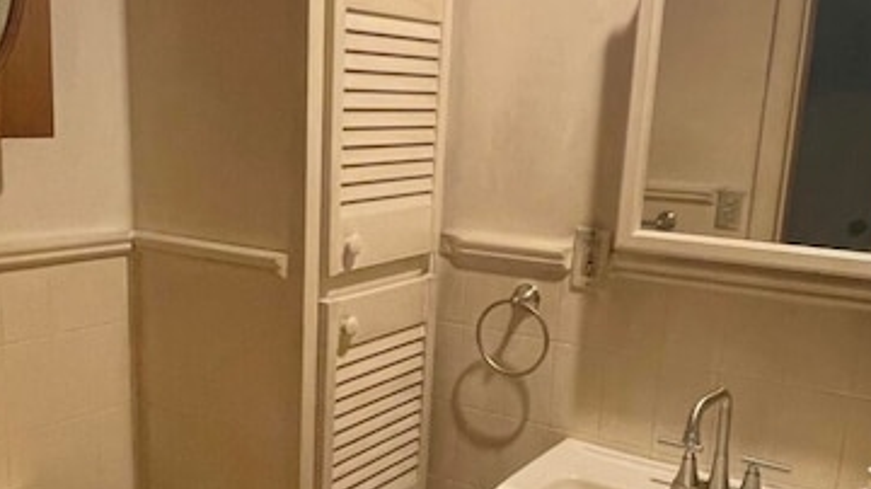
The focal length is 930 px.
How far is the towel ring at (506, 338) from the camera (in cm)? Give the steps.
Edge pixels: (519, 284), (519, 382)
Actual size ≈ 18.8 cm
Size in pixels = 382 − 284 = 98 px
Distance from the camera = focal length × actual size ÷ size in pixels = 930 × 18.8 ÷ 98 = 178.4 cm
